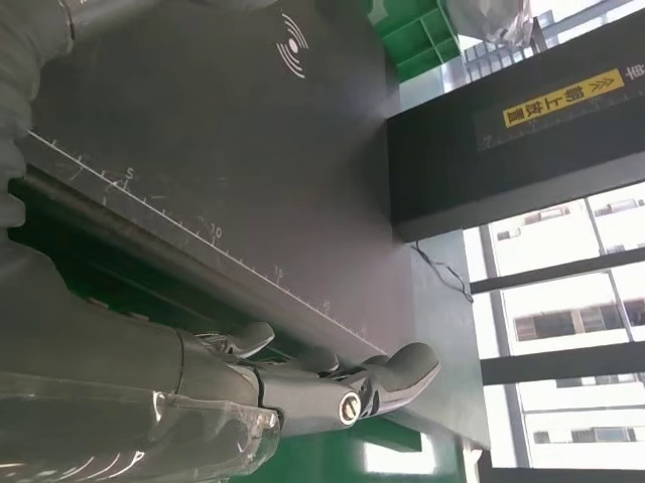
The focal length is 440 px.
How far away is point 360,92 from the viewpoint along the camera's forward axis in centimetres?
45.2

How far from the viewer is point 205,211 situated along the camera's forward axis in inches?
8.56

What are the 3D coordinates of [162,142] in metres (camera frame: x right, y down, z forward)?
(-0.076, -0.047, 0.206)

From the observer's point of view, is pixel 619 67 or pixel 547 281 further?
pixel 547 281

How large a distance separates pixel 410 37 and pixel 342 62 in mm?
208

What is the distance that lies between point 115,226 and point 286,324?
114mm

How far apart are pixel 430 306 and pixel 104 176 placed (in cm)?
48.2

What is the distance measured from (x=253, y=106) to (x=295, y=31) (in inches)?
4.76

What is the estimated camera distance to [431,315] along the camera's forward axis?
57.2 centimetres

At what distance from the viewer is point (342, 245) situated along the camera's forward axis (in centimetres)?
32.9

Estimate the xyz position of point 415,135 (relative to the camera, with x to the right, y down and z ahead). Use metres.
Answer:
(0.099, -0.113, 0.462)

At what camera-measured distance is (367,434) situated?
1.557 feet

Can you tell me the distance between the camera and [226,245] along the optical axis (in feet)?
0.735

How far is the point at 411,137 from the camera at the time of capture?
46.5cm

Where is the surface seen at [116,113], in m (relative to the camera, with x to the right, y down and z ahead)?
(-0.089, -0.056, 0.188)

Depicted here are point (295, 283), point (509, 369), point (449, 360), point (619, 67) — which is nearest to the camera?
point (295, 283)

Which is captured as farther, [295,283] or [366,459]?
[366,459]

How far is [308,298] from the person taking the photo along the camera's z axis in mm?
274

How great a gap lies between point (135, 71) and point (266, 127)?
97 mm

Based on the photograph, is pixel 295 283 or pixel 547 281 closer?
pixel 295 283

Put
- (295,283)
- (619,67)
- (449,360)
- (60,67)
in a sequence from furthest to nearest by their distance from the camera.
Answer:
(449,360) → (619,67) → (295,283) → (60,67)

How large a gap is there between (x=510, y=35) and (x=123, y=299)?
55.8 cm

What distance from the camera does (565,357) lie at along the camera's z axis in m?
2.812
